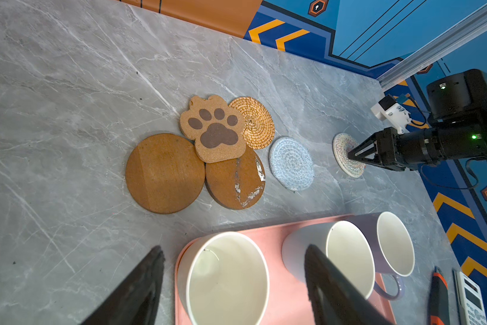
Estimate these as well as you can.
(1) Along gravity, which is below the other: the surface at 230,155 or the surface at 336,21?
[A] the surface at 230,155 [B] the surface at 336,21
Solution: A
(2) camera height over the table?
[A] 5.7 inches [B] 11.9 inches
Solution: B
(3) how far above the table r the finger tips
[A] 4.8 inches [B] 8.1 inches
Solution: B
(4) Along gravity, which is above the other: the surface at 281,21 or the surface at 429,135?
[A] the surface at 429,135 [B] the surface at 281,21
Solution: A
